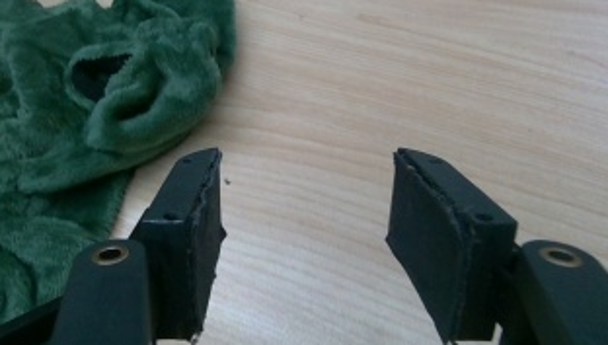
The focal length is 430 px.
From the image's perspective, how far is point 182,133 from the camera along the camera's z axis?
20.8 cm

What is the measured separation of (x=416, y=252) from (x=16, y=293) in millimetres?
157

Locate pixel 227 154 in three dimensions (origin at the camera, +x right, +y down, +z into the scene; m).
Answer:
(-0.038, -0.009, 0.207)

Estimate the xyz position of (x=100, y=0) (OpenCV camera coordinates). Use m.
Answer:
(-0.155, -0.131, 0.305)

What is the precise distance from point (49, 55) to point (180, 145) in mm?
90

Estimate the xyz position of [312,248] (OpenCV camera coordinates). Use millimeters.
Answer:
(3, 31, 175)

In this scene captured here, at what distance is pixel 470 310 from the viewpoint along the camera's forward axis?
78mm

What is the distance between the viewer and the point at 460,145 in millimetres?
200

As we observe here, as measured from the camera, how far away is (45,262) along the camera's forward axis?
6.66 inches

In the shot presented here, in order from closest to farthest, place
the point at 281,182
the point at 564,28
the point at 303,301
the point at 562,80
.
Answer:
the point at 303,301 < the point at 281,182 < the point at 562,80 < the point at 564,28

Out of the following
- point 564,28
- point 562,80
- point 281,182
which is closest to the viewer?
point 281,182

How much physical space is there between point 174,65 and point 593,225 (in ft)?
0.614

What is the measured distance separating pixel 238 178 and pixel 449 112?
0.108 m

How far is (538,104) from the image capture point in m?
0.211

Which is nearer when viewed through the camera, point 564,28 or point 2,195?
point 2,195

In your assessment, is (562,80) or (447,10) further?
(447,10)

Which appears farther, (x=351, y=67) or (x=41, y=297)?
(x=351, y=67)

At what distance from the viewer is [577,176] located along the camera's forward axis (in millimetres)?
186

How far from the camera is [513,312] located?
0.236 feet

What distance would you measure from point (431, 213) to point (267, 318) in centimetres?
9.6

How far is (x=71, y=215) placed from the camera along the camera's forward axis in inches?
7.29

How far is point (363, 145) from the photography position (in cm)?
20.5

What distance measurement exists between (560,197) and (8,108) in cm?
25.7
